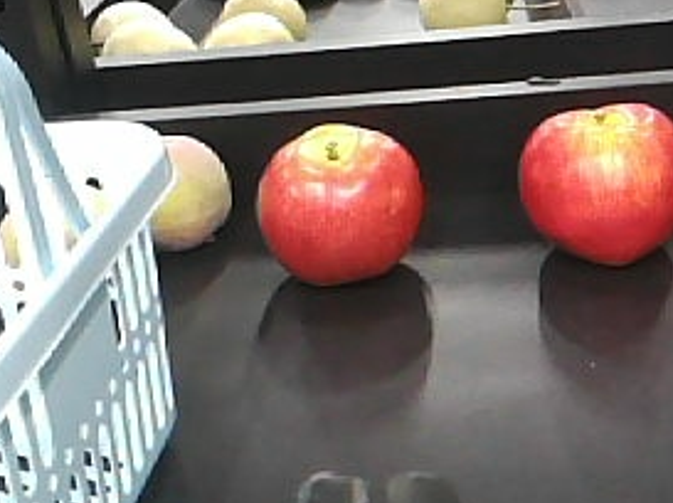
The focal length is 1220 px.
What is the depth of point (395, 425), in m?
0.594
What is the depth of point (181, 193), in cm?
76.4
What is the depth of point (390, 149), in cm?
70.7
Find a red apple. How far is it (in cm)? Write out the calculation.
Location: (607, 171)
Edge pixels: (606, 107), (606, 265)
Apparent size = 265 - 107 = 158 px
Real size: about 9.1 cm
Depth = focal length * real size / apparent size = 1220 * 9.1 / 158 = 70.3 cm
